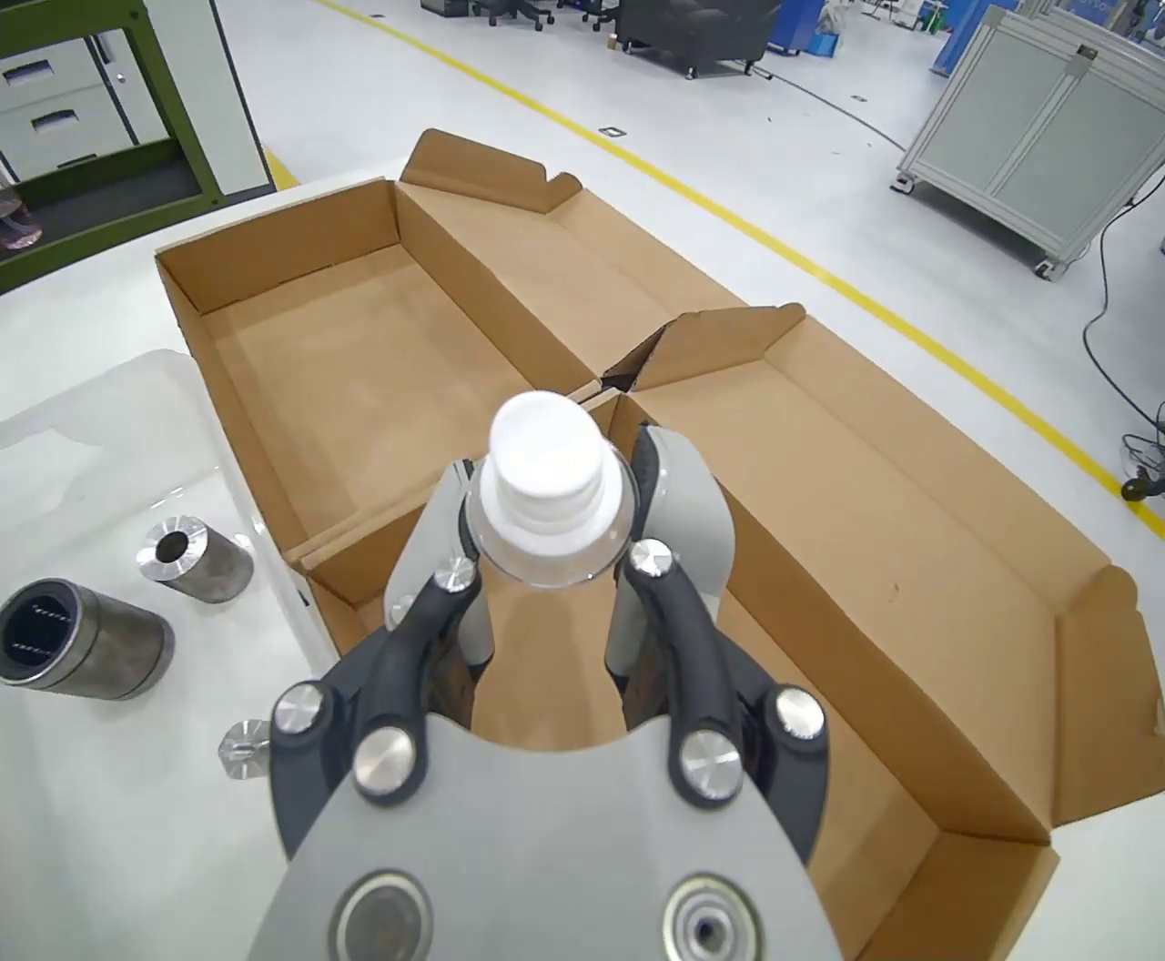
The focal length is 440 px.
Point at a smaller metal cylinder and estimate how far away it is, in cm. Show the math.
Position in the image: (195, 556)
Edge pixels: (147, 536), (248, 585)
Size in the image = sqrt((248 - 147)^2 + (585 - 536)^2) = 112 px
True size: about 6.1 cm
Depth = focal length * true size / size in the image = 440 * 6.1 / 112 = 24.0 cm
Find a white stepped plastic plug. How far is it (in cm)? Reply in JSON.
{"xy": [542, 445], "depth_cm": 8.4}
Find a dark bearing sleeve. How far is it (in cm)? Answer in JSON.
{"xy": [81, 642], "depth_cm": 19.4}
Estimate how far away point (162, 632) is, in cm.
24.9
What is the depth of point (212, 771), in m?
0.225
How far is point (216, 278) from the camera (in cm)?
37.5
